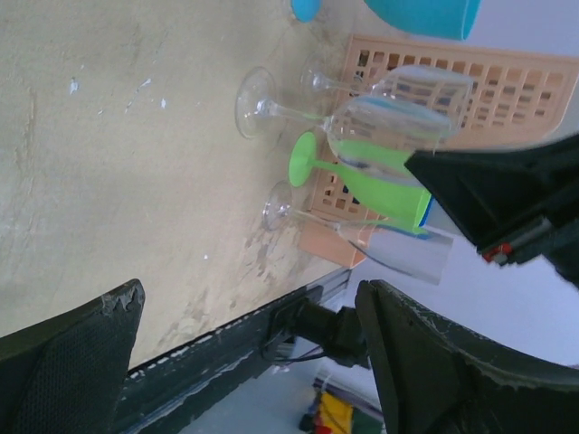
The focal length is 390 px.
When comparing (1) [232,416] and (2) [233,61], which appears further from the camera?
(1) [232,416]

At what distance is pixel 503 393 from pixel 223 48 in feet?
1.056

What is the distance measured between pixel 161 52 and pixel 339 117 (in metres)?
0.153

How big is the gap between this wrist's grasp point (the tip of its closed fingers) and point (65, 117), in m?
0.163

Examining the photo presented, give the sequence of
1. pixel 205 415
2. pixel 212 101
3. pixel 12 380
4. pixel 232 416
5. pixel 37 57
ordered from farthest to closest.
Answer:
1. pixel 232 416
2. pixel 205 415
3. pixel 212 101
4. pixel 37 57
5. pixel 12 380

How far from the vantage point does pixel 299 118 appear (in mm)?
481

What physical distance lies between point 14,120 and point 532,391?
23.9 centimetres

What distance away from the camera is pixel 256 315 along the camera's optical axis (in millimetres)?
536

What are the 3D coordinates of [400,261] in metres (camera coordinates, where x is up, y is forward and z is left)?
(-0.050, 0.434, -0.123)

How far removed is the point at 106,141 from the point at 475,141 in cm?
42.0

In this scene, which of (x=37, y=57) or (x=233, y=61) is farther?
(x=233, y=61)

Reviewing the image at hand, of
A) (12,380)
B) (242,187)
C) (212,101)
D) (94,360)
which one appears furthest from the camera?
(242,187)

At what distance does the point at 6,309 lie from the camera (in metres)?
0.223

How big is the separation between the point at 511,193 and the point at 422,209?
0.717 feet

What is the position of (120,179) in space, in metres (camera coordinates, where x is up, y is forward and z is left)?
(0.026, 0.269, 0.118)

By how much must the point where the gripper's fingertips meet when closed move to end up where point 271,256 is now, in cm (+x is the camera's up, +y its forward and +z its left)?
(-2.7, 38.3, 1.3)

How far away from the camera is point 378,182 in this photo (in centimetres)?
44.4

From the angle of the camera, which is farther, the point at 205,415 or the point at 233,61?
the point at 205,415

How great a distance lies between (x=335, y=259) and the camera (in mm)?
577

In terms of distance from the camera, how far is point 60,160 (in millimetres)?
225

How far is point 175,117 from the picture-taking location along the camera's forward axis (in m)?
0.297

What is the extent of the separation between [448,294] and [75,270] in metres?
0.767

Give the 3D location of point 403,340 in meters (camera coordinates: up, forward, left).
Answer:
(-0.034, 0.108, -0.031)

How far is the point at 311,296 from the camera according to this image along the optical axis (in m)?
0.701

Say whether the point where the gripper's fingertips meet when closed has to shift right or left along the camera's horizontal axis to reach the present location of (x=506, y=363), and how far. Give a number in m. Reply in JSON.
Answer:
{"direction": "right", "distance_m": 0.052}

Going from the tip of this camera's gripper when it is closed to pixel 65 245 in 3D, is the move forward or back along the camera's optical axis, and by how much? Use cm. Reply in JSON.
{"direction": "forward", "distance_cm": 9.8}

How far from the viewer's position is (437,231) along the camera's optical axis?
23.27 inches
